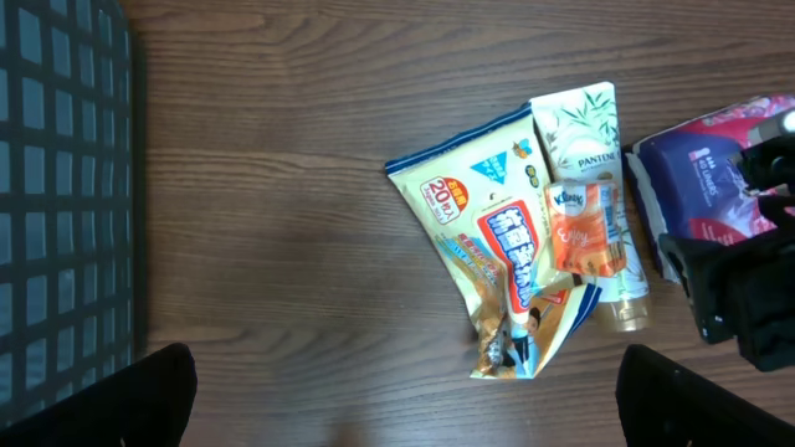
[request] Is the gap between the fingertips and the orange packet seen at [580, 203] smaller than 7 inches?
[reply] No.
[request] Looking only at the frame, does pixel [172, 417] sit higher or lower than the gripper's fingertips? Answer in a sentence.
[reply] Pixel [172, 417] is lower in the frame.
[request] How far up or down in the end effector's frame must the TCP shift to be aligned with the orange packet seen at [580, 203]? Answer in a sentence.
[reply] In the tool frame, the vertical correction needed to align with the orange packet seen at [580, 203] is 50 millimetres down.
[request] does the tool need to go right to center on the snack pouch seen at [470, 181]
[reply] Yes.
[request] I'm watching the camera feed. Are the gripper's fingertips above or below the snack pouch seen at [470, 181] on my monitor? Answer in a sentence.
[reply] The gripper's fingertips appear below the snack pouch seen at [470, 181] in the shot.
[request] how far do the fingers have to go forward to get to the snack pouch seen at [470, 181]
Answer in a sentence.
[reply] In the pointing direction, the distance still to close between the jaws and the snack pouch seen at [470, 181] is 243 millimetres.
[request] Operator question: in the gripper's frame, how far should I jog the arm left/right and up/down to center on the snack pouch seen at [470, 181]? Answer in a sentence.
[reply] Aligning the claw with the snack pouch seen at [470, 181] in gripper coordinates takes 59 millimetres right and 43 millimetres down.
